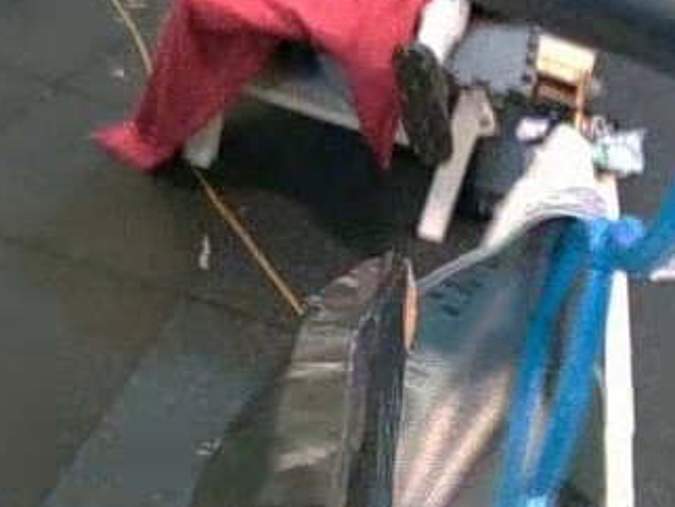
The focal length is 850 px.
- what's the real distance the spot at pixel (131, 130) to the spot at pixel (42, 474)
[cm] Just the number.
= 68.6
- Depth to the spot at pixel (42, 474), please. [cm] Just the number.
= 104.8
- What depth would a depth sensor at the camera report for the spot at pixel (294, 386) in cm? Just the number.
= 7.8
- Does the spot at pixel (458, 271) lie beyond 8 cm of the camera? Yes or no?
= yes
